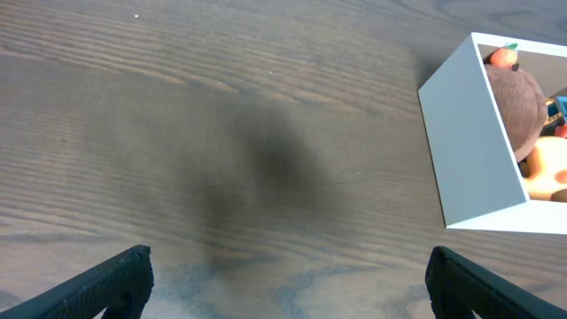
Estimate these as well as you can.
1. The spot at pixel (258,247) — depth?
27.6 centimetres
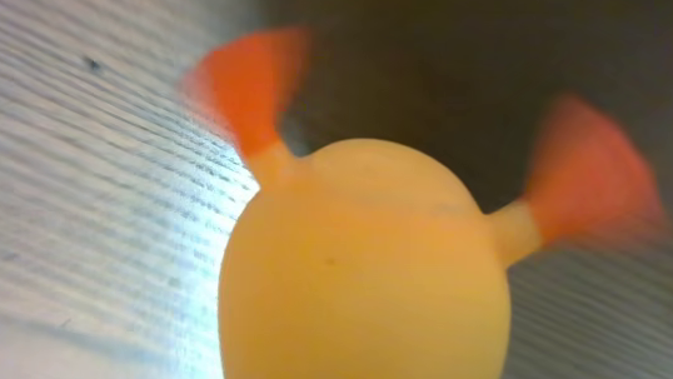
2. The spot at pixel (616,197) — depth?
10.5 centimetres
